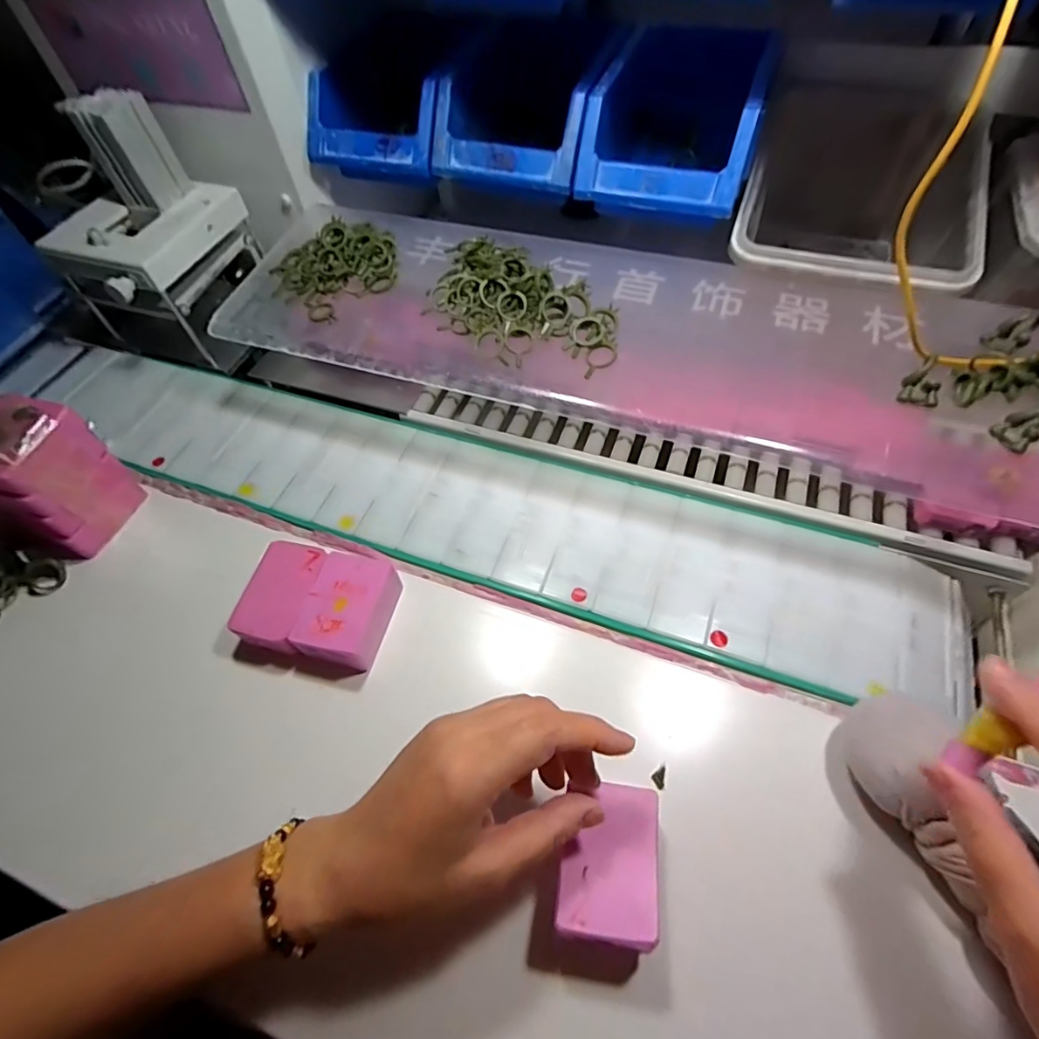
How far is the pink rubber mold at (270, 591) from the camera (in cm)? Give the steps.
Opposite edges: (290, 541), (259, 647)
Physical size ≈ 7.7 cm
Apparent size = √((290 - 259)² + (647 - 541)²) = 110 px
Focal length ≈ 540 px
Distance = focal length × physical size / apparent size = 540 × 7.7 / 110 = 37.8 cm
